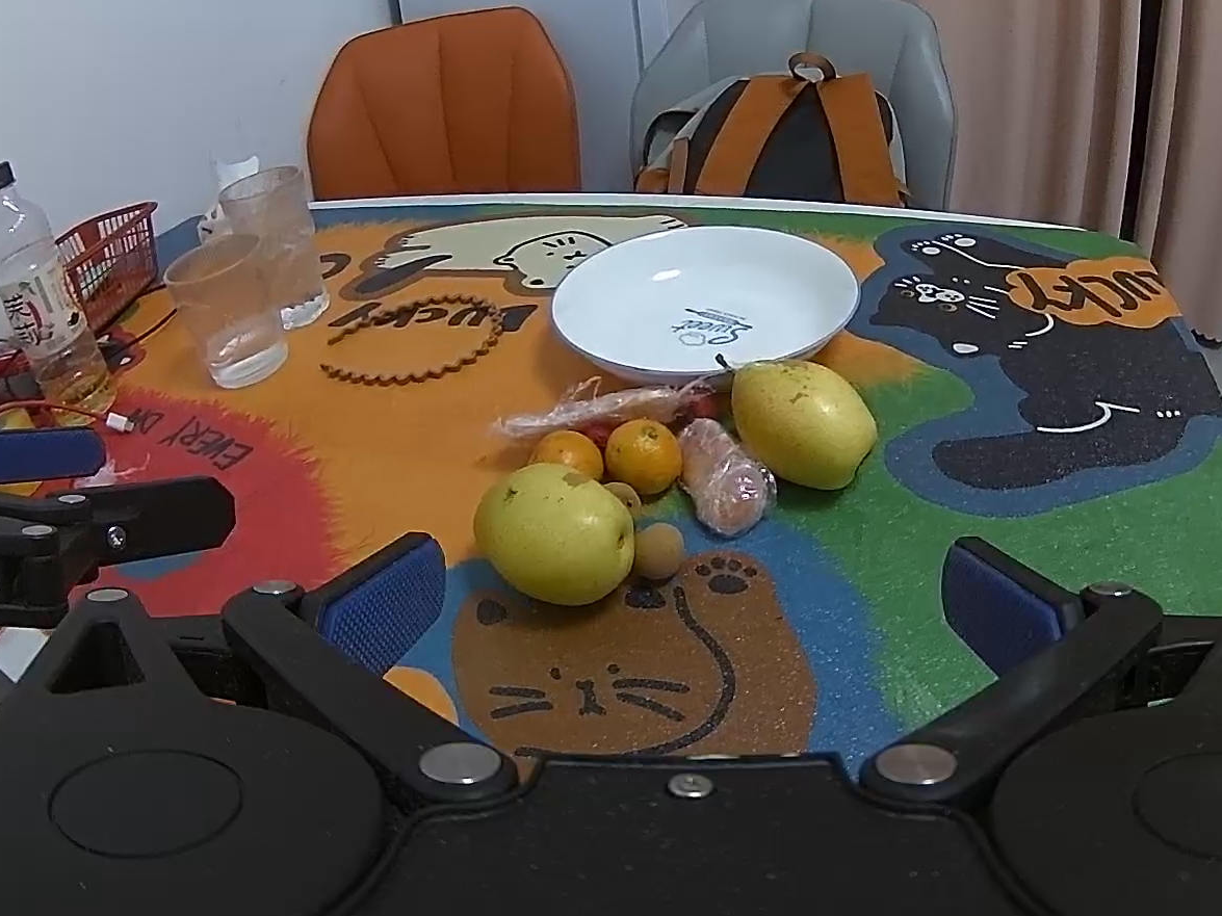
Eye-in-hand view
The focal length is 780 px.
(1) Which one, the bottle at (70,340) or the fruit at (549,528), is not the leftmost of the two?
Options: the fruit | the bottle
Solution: the fruit
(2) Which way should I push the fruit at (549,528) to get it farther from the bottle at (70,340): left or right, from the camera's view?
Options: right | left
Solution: right
